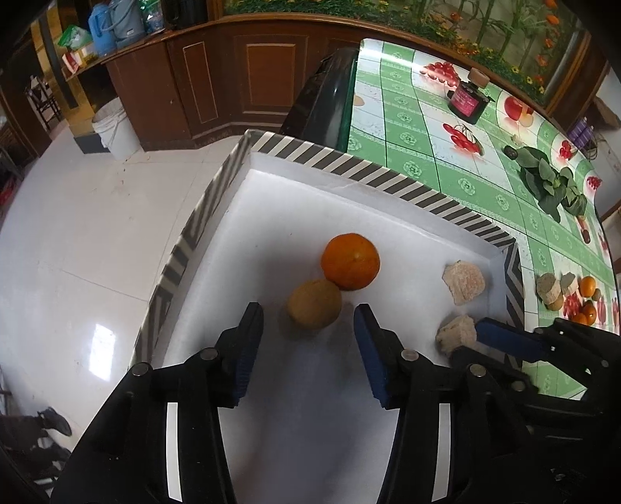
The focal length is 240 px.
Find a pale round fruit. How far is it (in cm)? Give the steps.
Location: (313, 305)
Edges: (291, 317), (339, 291)
Size in pixels = sqrt((339 - 291)^2 + (317 - 291)^2) = 55 px
True size ≈ 2.8 cm
Depth = focal length * true size / size in pixels = 240 * 2.8 / 55 = 12.2 cm
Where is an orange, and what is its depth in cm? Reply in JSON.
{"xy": [350, 259], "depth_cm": 12.2}
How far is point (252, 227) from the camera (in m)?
0.148
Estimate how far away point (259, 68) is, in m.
0.881
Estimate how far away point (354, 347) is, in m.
0.129
